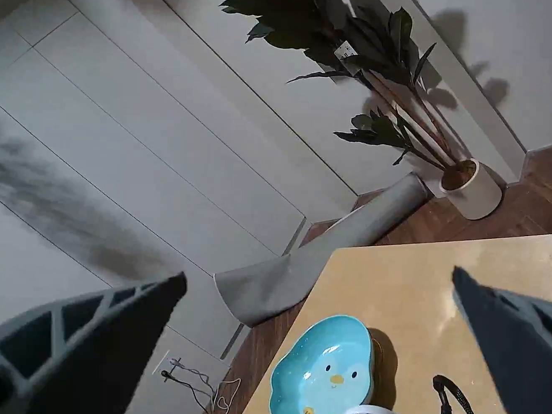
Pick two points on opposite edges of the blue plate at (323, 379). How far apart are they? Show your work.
True span: about 22.6 cm
Opposite edges: (269, 410), (371, 343)
Span in pixels = sqrt((371 - 269)^2 + (410 - 343)^2) = 122 px
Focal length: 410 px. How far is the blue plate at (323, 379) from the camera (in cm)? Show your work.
Distance = focal length * true span / span in pixels = 410 * 22.6 / 122 = 76.0 cm
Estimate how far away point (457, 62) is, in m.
1.77
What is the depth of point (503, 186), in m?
1.93
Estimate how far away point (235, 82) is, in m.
2.59
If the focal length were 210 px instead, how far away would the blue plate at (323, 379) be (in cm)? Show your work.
Distance = focal length * true span / span in pixels = 210 * 22.6 / 122 = 38.9 cm
